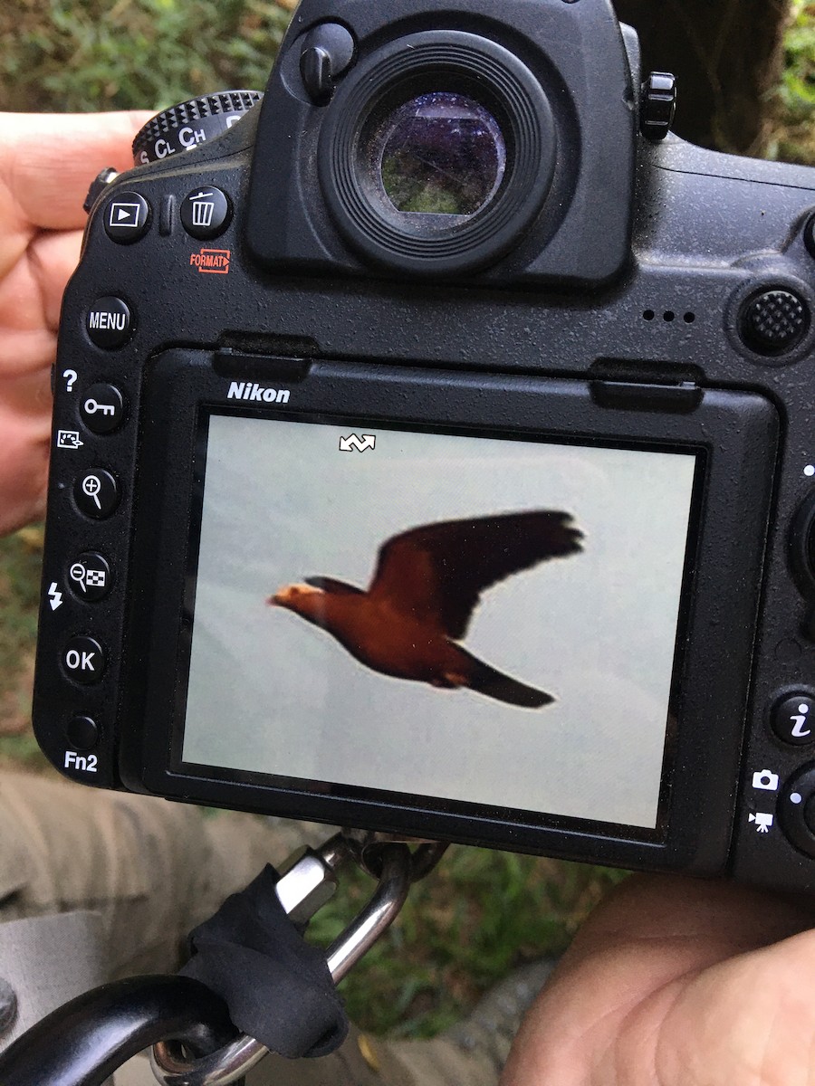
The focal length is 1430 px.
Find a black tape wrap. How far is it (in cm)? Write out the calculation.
Position in the image: (267, 973)
Edge pixels: (222, 906), (326, 1053)
Size in pixels = sqrt((326 - 222)^2 + (1053 - 906)^2) = 180 px
Physical size: about 2.6 cm
Depth = focal length * physical size / size in pixels = 1430 * 2.6 / 180 = 20.7 cm
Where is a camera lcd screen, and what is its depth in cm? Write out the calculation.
Position in the image: (433, 617)
Edge pixels: (194, 582), (675, 643)
Size in pixels = sqrt((675 - 194)^2 + (643 - 582)^2) = 485 px
Physical size: about 6.8 cm
Depth = focal length * physical size / size in pixels = 1430 * 6.8 / 485 = 20.0 cm
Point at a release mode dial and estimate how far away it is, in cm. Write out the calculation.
Position in the image: (191, 124)
Edge pixels: (132, 151), (260, 92)
Size in pixels = sqrt((260 - 132)^2 + (151 - 92)^2) = 141 px
Physical size: about 2.1 cm
Depth = focal length * physical size / size in pixels = 1430 * 2.1 / 141 = 21.3 cm
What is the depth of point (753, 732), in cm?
19.5
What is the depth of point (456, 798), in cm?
20.1
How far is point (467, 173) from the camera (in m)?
0.20
